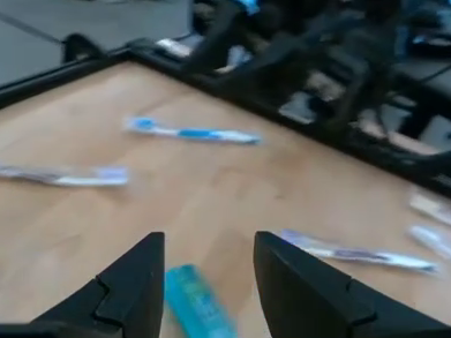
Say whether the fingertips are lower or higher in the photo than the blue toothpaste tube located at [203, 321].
higher
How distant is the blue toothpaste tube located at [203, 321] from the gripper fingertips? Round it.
0.17 m
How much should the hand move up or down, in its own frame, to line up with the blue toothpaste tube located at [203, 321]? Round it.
down: 0.12 m
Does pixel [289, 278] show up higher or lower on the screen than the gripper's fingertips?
lower
